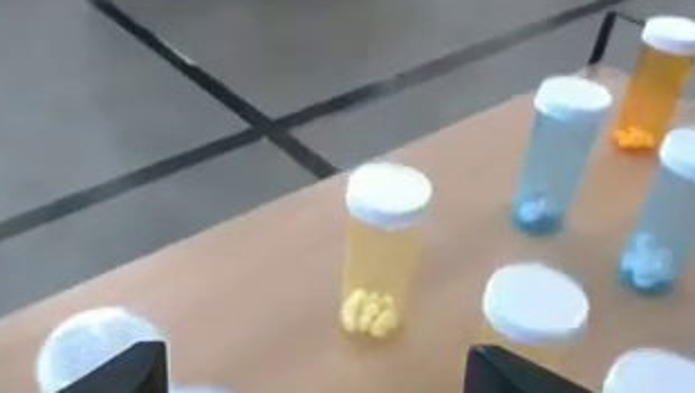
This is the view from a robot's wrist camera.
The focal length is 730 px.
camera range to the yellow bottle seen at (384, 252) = 239 mm.
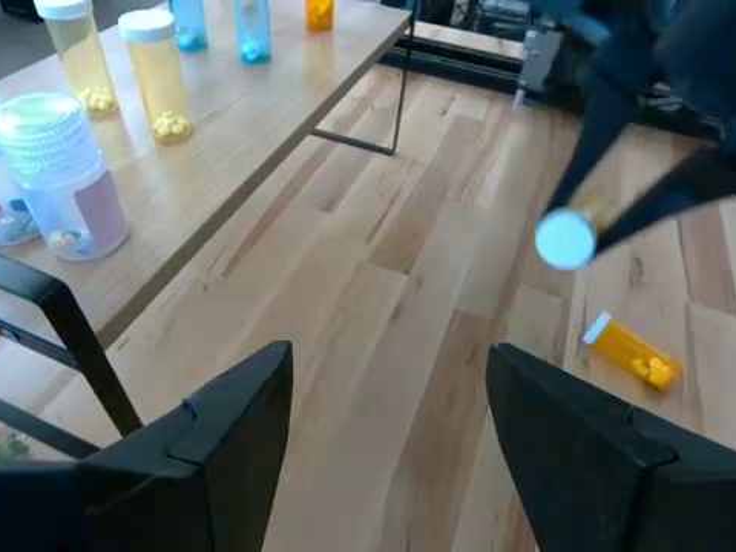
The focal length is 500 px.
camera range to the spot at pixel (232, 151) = 270 mm.
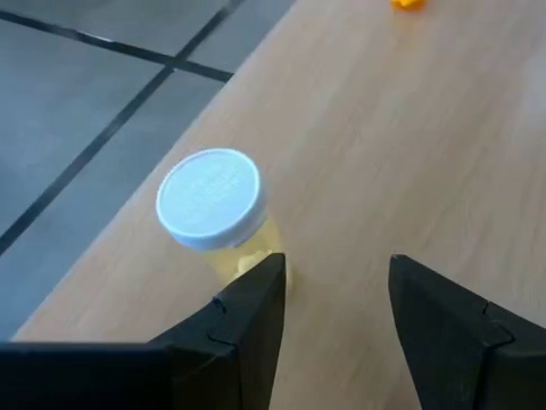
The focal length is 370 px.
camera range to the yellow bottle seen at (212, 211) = 87 mm.
